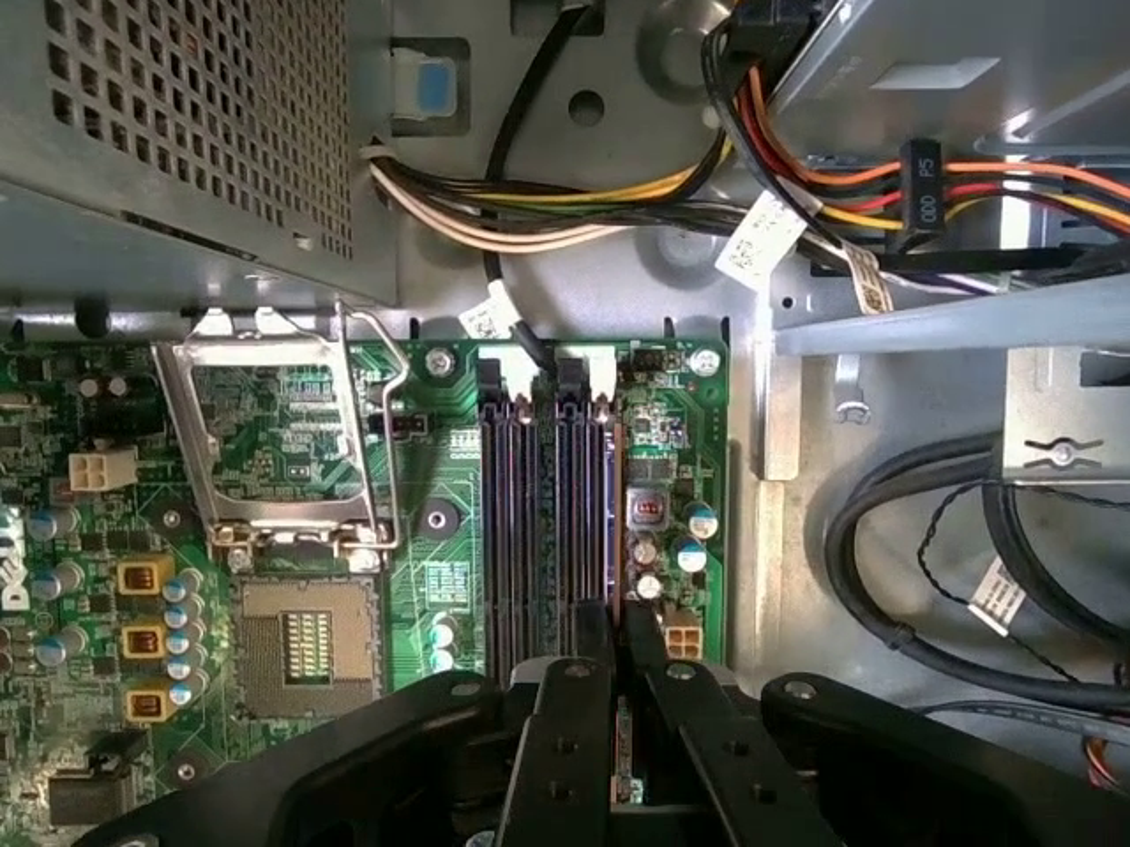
the empty processor socket how wide
Tell me briefly.
Width-wise, the empty processor socket comes in at 4.1 cm.
Checking: how far is the empty processor socket from my camera right now? Tell me briefly.
Looking through the camera, the empty processor socket is about 19.8 cm away.
